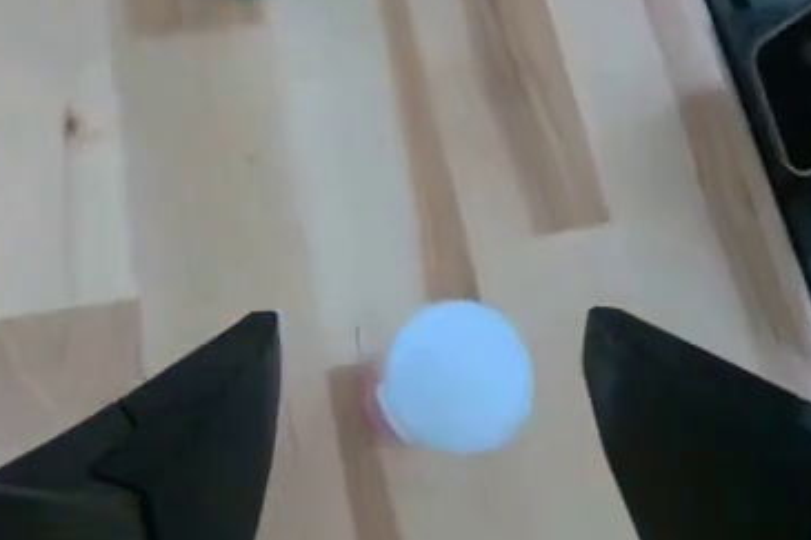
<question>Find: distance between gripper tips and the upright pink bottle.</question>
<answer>1.7 cm</answer>
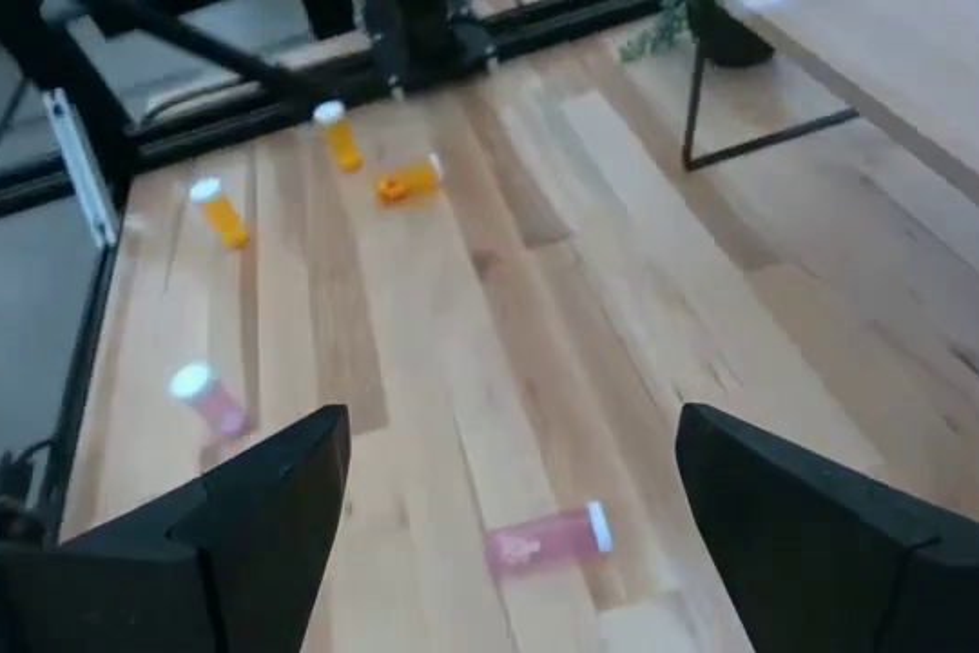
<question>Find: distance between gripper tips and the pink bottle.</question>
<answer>23.1 cm</answer>
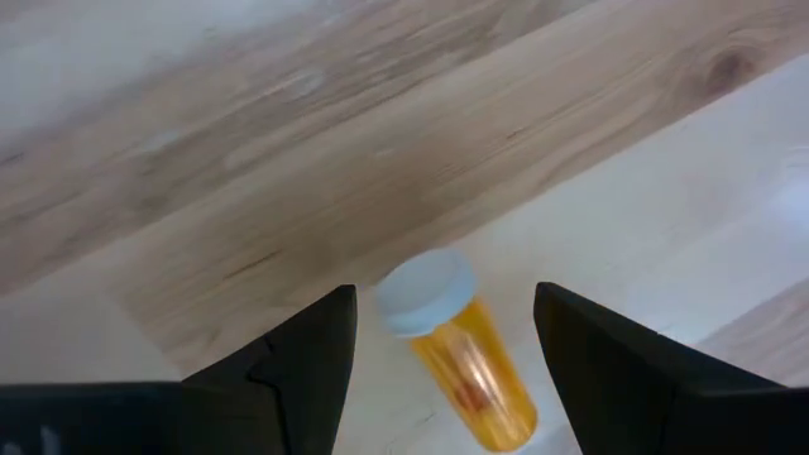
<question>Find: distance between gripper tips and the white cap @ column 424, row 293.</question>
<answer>0.9 cm</answer>
